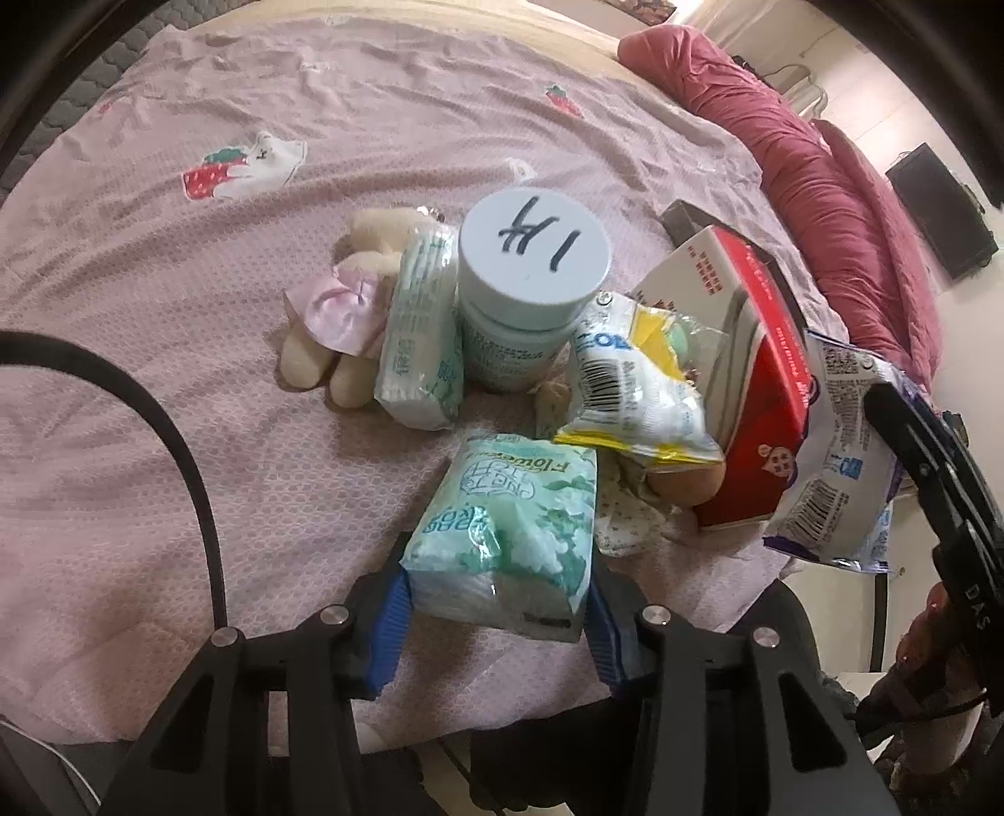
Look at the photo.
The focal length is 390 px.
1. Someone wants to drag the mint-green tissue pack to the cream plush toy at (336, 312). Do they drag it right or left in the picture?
left
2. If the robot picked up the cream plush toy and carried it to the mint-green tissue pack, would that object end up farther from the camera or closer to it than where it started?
closer
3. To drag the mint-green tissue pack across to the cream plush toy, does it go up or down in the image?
up
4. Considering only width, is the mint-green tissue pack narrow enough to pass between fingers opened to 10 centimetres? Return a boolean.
true
